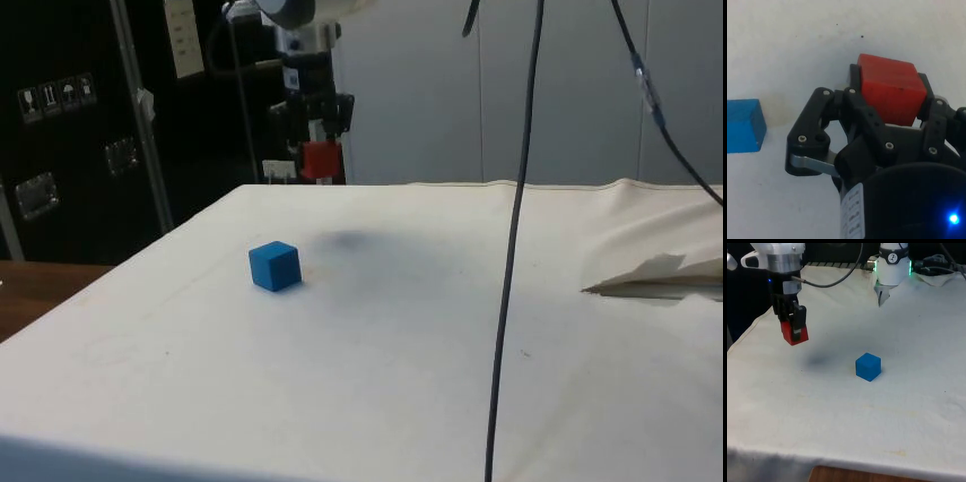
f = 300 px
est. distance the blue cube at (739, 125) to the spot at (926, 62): 237 millimetres
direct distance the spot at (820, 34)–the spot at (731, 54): 108 millimetres
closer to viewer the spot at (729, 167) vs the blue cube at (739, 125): The blue cube at (739, 125)
